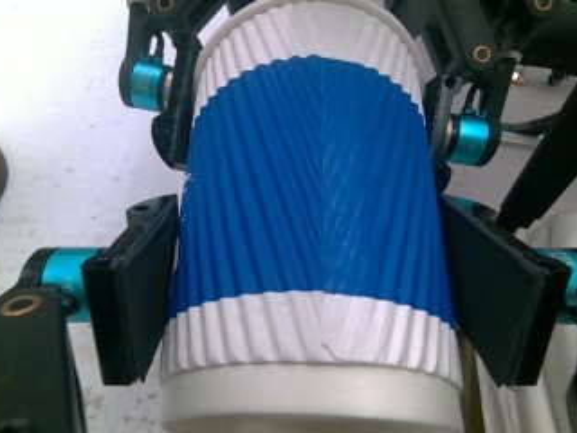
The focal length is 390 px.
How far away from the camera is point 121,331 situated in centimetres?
7.2

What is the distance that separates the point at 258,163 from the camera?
0.248 ft

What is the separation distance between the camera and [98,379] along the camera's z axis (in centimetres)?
18.6

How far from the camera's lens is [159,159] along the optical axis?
0.268 metres

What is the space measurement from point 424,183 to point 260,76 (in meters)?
0.043

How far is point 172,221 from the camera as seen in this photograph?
0.089 meters

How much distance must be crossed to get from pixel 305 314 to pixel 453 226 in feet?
0.163

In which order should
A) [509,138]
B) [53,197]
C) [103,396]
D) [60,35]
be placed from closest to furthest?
[103,396]
[53,197]
[60,35]
[509,138]

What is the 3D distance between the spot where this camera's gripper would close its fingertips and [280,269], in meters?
0.048

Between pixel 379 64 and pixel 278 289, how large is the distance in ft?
0.199

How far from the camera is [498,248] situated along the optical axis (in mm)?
79

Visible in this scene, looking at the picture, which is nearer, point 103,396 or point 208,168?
point 208,168

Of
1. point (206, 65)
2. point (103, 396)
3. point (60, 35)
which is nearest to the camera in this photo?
point (206, 65)

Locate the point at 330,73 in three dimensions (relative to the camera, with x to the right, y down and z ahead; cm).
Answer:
(0.9, -3.1, 8.6)

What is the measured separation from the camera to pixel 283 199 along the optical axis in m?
0.071

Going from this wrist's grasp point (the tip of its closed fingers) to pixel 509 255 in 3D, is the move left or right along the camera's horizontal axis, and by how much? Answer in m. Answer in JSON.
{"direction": "right", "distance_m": 0.038}

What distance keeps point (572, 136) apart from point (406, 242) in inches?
16.64

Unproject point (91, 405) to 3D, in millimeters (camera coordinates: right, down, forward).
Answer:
(-93, 89, 180)

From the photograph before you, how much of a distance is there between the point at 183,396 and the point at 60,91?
0.308 metres

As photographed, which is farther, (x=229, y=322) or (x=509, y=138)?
(x=509, y=138)

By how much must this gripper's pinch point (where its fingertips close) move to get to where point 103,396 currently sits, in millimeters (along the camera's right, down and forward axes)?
(-93, 79, 69)

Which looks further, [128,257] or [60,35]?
[60,35]

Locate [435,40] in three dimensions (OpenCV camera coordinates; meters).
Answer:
(0.044, -0.053, 0.120)

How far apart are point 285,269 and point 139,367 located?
0.037 m

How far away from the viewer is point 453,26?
11.6 centimetres

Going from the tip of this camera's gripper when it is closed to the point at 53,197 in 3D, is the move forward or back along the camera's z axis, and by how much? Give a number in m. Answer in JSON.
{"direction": "forward", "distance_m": 0.127}

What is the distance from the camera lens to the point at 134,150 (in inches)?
10.63
